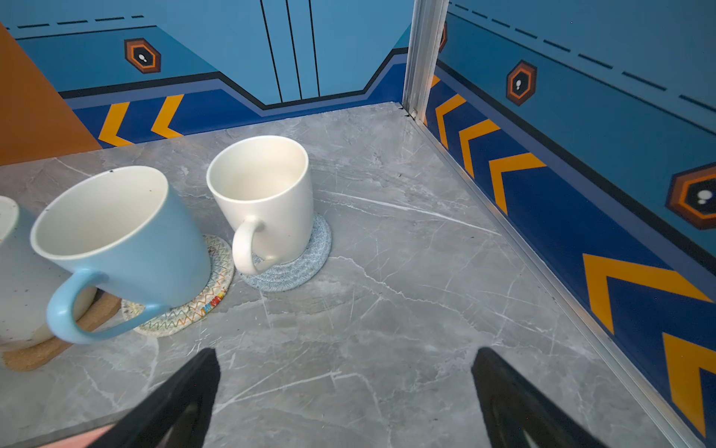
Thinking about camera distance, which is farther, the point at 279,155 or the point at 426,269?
the point at 426,269

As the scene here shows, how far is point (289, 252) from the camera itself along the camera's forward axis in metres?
0.243

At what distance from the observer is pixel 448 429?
185 mm

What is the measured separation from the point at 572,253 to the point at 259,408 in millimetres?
356

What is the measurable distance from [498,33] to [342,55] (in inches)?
9.80

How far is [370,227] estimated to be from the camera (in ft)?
1.004

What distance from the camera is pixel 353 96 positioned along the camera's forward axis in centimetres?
51.1

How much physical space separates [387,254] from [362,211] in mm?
67

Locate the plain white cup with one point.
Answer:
[267,194]

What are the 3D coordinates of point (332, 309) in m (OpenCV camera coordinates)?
(-0.016, 0.084, 0.243)

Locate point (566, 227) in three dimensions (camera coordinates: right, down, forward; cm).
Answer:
(25.2, 1.2, 29.1)

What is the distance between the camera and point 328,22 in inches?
16.40

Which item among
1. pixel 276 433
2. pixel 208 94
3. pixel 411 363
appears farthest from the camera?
pixel 208 94

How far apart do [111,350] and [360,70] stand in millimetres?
511

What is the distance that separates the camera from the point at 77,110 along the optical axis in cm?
39.9

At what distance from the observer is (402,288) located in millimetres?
255

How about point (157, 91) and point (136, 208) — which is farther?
point (157, 91)

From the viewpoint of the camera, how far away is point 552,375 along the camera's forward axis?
0.676 ft

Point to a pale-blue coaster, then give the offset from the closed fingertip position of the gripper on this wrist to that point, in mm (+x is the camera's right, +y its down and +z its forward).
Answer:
(309, 260), offset (-42, -7, 176)
